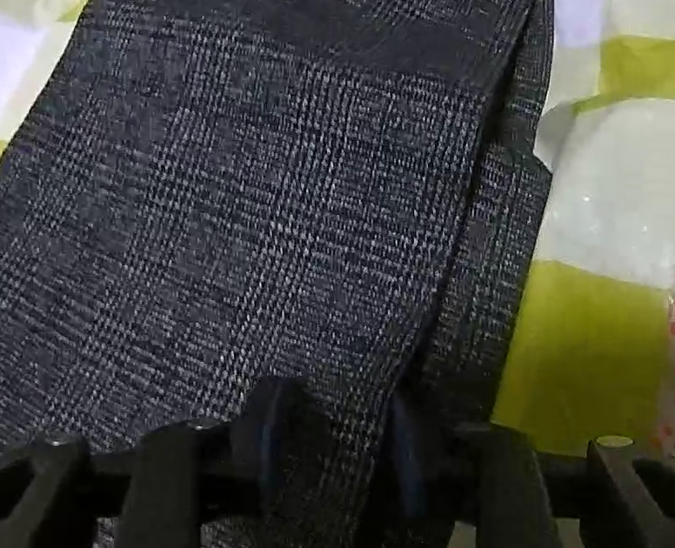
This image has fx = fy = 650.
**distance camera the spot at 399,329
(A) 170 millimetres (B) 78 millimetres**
A

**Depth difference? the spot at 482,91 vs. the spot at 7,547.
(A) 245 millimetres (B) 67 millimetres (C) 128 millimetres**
C

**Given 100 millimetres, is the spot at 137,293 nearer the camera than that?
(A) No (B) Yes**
A

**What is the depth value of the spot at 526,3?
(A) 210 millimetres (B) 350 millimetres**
A

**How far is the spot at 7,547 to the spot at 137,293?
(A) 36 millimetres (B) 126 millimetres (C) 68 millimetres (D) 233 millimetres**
B

